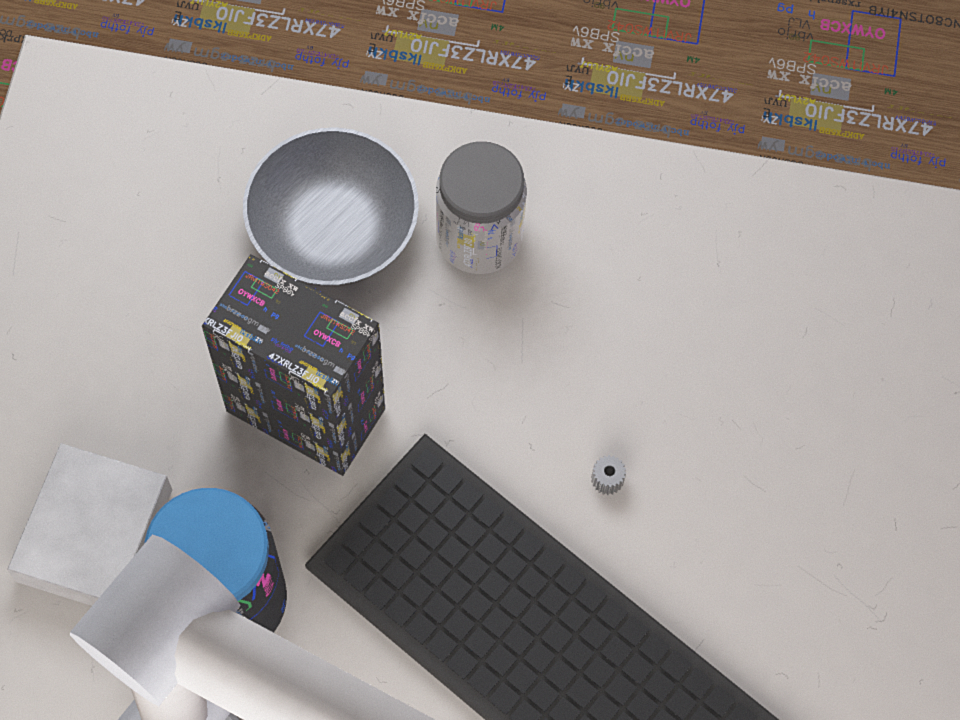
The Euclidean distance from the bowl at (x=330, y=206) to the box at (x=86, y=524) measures 1.0 ft.
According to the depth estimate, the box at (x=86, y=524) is 4.4 ft from the camera.
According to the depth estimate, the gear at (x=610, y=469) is 4.6 ft from the camera.
